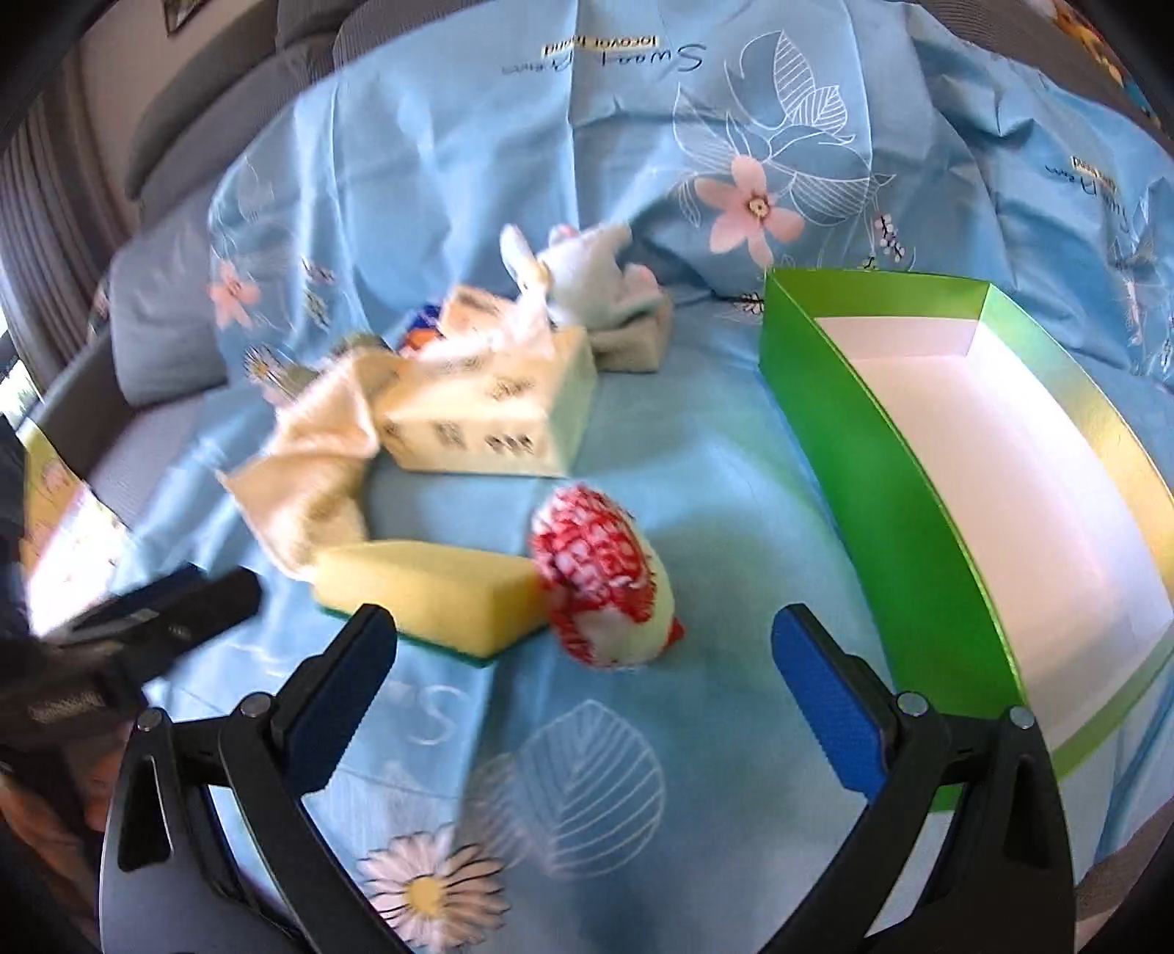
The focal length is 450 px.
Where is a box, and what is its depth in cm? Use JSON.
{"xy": [503, 412], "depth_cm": 22.3}
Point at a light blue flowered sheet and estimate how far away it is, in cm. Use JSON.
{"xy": [666, 806], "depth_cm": 13.1}
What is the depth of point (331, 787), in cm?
14.9
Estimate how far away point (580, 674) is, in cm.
17.6
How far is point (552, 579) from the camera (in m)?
0.166
